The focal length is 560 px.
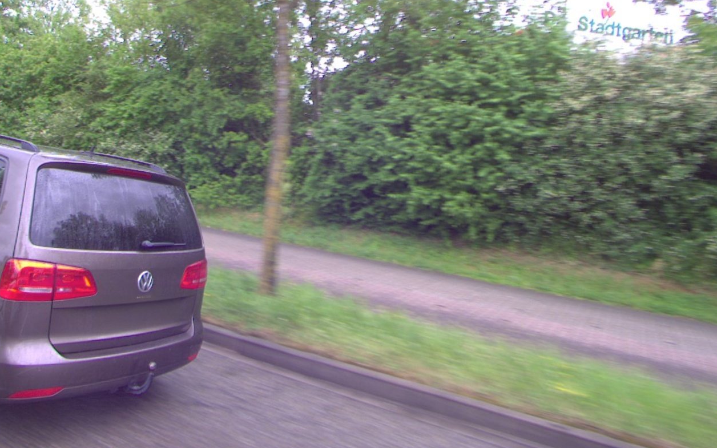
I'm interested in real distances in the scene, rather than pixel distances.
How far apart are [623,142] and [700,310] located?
3243 mm

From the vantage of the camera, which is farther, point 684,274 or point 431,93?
point 431,93

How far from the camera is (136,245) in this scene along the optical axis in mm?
3777

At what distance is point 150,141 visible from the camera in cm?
1646

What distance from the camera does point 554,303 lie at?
9519 millimetres

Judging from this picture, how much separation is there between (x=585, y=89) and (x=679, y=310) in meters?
4.29

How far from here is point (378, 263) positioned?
11.5 metres

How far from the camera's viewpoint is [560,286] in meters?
11.0

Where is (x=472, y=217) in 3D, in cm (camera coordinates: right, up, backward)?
(234, 14, -1213)

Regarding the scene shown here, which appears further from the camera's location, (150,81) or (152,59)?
(152,59)

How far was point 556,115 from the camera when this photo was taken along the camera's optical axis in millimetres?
11635

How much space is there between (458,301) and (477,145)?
4370mm

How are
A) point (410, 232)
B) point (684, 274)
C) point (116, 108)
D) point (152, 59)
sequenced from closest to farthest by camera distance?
point (684, 274), point (410, 232), point (116, 108), point (152, 59)

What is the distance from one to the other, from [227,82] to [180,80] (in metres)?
2.06

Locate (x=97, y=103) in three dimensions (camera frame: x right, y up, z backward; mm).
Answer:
(-8509, 3771, -17374)

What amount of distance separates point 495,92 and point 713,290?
5279mm

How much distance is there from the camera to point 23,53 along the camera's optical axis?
20.7m

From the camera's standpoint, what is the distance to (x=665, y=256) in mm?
11544

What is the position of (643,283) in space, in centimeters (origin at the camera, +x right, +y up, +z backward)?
(530, -105, -1134)

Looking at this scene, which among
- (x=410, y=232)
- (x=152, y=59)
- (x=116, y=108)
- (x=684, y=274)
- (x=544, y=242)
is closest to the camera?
(x=684, y=274)

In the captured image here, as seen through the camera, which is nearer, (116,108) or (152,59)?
(116,108)

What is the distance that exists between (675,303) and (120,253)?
32.0 feet

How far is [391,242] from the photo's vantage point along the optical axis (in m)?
13.2
